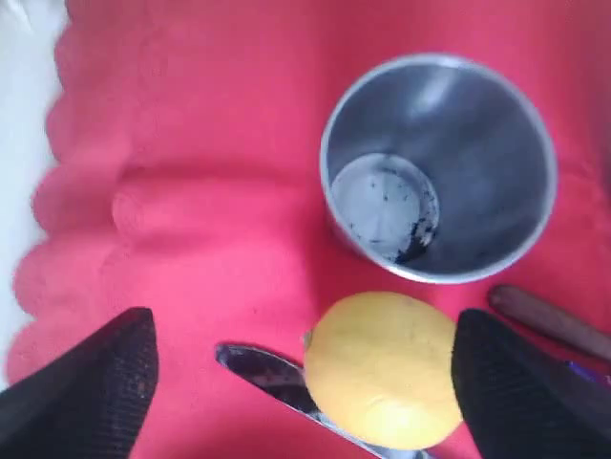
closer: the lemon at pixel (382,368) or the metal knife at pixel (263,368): lemon
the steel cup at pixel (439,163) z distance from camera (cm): 21.7
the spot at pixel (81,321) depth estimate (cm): 20.8
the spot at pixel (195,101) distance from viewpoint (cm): 22.9
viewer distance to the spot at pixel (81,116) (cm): 22.5
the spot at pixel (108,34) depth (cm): 23.2
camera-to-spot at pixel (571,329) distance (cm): 21.5
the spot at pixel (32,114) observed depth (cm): 22.8
